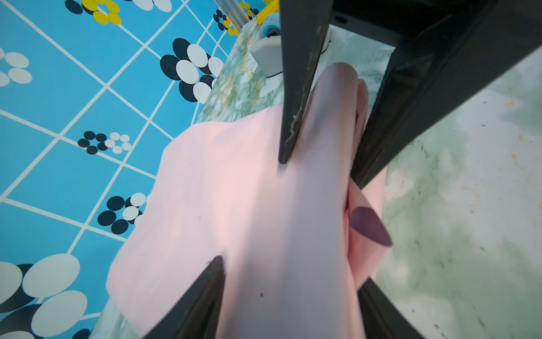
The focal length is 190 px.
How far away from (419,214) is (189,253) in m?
0.15

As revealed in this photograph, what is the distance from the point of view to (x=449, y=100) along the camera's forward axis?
6.0 cm

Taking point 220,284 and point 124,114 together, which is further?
point 124,114

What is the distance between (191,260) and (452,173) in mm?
174

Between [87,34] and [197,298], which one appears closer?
[197,298]

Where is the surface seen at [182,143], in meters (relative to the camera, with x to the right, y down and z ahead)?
(-0.097, -0.014, 0.188)

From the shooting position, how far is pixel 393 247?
123 millimetres

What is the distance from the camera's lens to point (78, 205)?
31.5cm

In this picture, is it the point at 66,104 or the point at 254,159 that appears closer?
the point at 254,159

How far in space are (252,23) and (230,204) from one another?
0.57 m

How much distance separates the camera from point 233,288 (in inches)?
3.65

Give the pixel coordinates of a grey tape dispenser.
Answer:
[267, 55]

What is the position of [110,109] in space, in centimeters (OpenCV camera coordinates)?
(-31.8, -8.7, 35.5)

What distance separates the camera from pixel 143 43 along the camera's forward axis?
0.41 meters

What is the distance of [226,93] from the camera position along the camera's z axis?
16.11 inches

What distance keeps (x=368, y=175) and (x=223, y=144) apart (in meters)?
0.11

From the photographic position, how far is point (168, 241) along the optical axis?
0.14 metres

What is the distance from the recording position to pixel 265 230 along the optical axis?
0.10 metres
